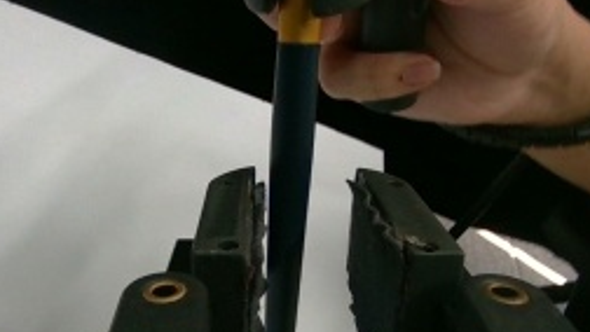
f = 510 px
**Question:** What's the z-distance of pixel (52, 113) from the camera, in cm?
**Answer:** 36 cm

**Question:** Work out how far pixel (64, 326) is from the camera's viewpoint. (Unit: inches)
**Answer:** 9 in

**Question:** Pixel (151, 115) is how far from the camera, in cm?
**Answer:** 40 cm

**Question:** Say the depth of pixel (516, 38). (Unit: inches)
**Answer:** 8 in

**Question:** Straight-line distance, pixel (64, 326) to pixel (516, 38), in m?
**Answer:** 0.23 m

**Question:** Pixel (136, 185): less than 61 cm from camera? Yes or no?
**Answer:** Yes

